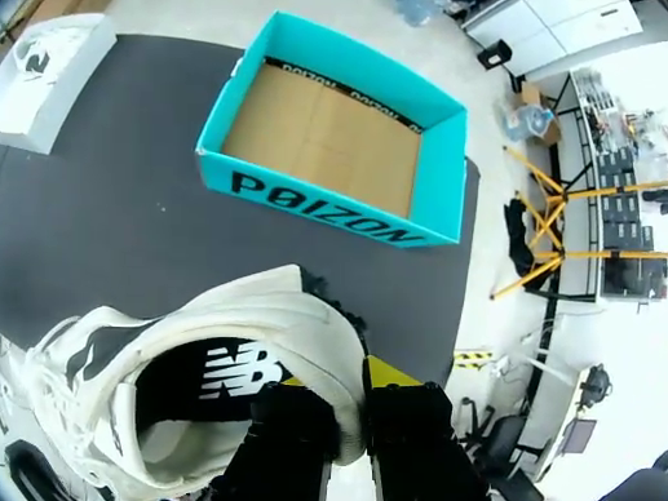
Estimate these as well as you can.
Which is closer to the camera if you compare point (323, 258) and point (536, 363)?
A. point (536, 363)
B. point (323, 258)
B. point (323, 258)
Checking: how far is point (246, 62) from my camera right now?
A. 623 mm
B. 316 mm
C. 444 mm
B. 316 mm
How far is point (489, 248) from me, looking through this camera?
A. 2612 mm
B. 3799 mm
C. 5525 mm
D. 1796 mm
D. 1796 mm
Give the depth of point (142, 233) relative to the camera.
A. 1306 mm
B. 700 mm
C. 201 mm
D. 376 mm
D. 376 mm
